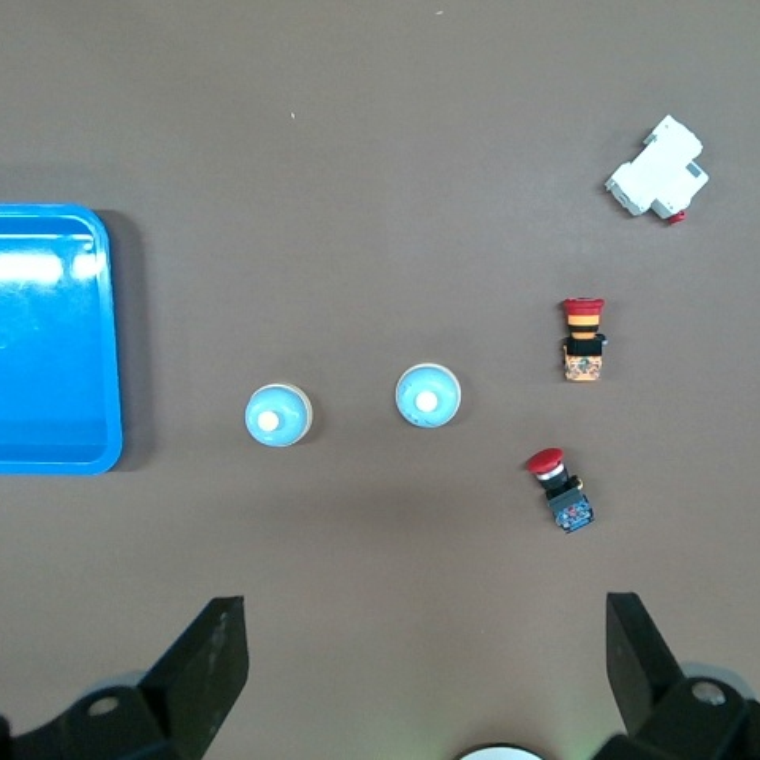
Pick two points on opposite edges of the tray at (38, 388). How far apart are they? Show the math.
Physical span ≈ 26.0 cm
Edge pixels: (38, 206), (38, 472)
Apparent span = 472 − 206 = 266 px
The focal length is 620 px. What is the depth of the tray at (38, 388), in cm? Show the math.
Depth = focal length × physical span / apparent span = 620 × 26.0 / 266 = 60.6 cm
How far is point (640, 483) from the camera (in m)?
0.62
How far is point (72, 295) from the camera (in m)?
0.61
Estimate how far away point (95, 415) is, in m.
0.63
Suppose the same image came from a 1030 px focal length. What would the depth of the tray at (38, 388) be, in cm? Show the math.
Depth = focal length × physical span / apparent span = 1030 × 26.0 / 266 = 100.7 cm
